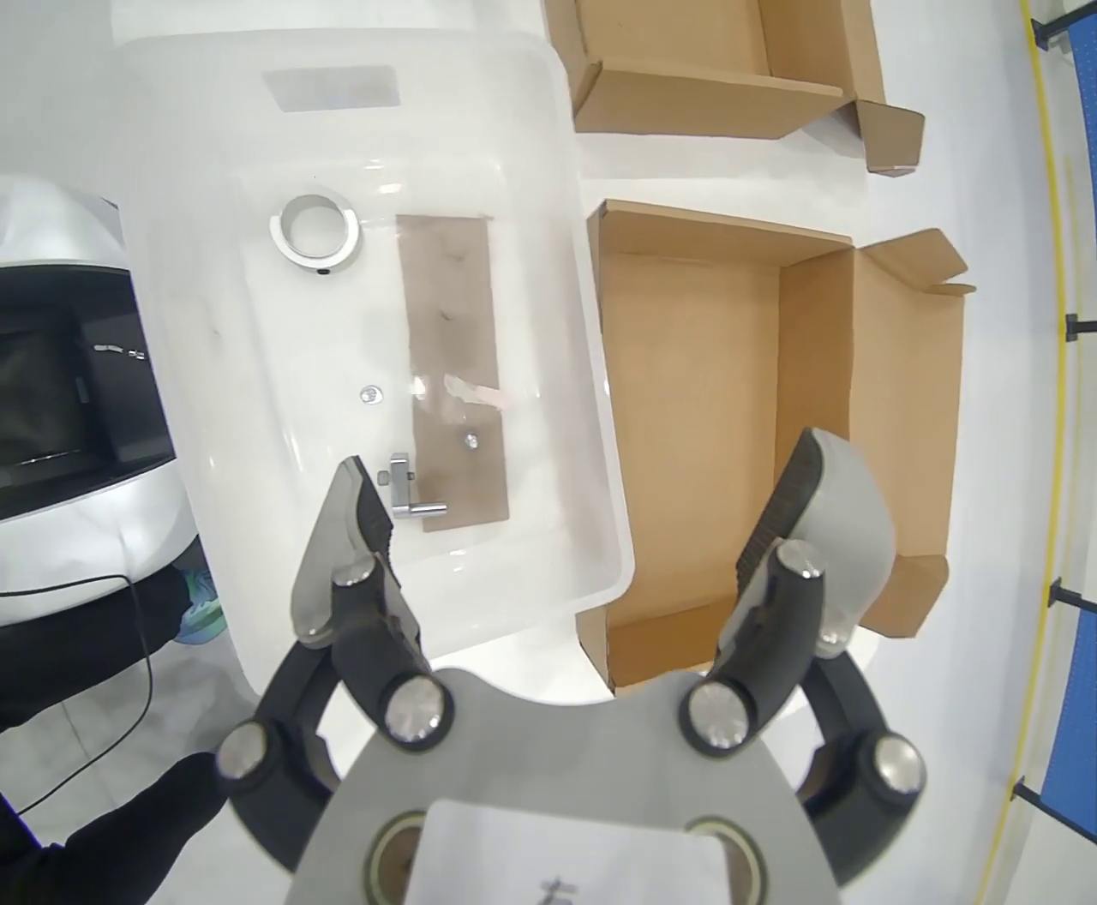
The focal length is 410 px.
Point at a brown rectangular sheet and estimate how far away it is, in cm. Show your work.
Pixel: (455, 341)
Opposite edges: (444, 218), (463, 526)
Span in the image = sqrt((463 - 444)^2 + (526 - 218)^2) = 309 px
Actual span: about 21.4 cm
Depth = focal length * actual span / span in the image = 410 * 21.4 / 309 = 28.4 cm
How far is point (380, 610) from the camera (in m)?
0.078
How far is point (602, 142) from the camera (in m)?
0.303
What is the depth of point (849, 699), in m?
0.071
